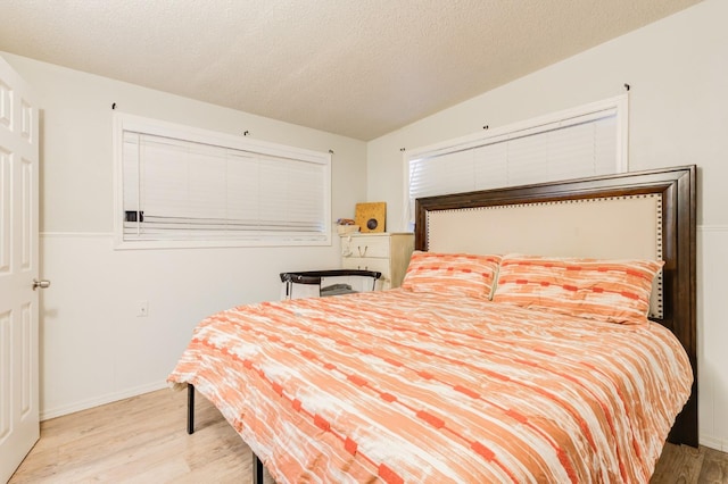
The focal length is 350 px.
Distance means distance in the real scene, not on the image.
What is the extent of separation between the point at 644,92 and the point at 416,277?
1.84 m

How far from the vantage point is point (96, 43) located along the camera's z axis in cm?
208

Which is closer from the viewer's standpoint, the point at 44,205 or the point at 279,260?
the point at 44,205

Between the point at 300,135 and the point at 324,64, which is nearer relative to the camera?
the point at 324,64

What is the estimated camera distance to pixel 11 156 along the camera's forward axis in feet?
5.56

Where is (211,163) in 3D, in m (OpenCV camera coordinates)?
(-1.34, -0.69, 3.02)

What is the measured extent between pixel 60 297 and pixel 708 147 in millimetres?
4003

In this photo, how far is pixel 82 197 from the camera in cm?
242

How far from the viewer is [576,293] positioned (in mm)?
1893

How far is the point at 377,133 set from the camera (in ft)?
12.5

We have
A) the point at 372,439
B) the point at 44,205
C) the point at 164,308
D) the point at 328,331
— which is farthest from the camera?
the point at 164,308

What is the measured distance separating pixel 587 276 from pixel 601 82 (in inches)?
50.1

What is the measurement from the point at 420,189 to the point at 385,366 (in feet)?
8.50

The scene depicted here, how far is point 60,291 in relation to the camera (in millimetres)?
2334

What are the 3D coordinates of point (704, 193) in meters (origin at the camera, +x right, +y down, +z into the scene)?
(1.81, -0.26, 1.84)

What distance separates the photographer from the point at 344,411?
85cm

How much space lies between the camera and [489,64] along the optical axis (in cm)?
237

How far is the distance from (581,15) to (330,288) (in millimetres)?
2661

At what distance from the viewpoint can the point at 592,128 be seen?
7.57 ft

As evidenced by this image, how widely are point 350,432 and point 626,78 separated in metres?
2.54

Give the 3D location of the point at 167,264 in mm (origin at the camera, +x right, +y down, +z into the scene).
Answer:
(-1572, 178, 2773)

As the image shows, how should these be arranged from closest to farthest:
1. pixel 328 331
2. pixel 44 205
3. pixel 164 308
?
pixel 328 331 < pixel 44 205 < pixel 164 308
